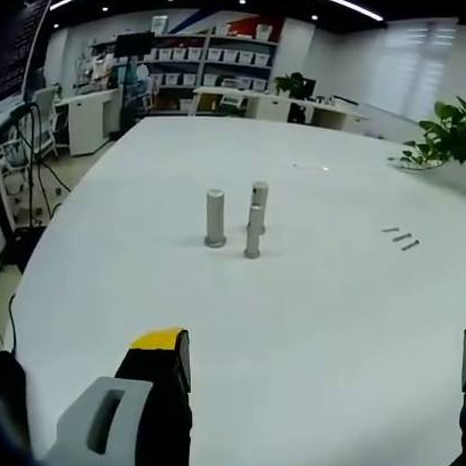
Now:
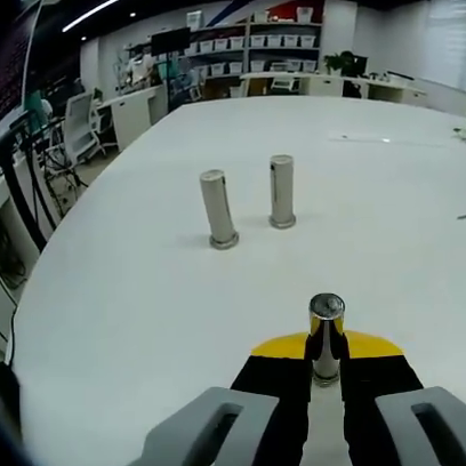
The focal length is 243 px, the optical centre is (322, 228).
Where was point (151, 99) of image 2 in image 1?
[106, 103]
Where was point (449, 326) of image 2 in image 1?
[377, 297]
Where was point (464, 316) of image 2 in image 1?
[387, 293]
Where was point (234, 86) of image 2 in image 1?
[185, 98]
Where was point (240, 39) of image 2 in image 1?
[198, 50]
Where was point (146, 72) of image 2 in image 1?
[105, 73]
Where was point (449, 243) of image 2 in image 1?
[376, 248]
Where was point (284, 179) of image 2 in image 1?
[261, 200]
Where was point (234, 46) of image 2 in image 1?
[191, 57]
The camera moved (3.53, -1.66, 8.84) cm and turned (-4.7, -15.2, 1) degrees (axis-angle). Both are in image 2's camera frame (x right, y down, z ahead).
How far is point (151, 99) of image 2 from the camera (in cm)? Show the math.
Same point in image 1: (106, 103)
Lens distortion: too large to triangulate
Depth by eye ≈ 240.5 cm
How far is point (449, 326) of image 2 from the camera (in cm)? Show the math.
Same point in image 1: (377, 297)
Lens distortion: too large to triangulate
Depth by eye ≈ 15.1 cm
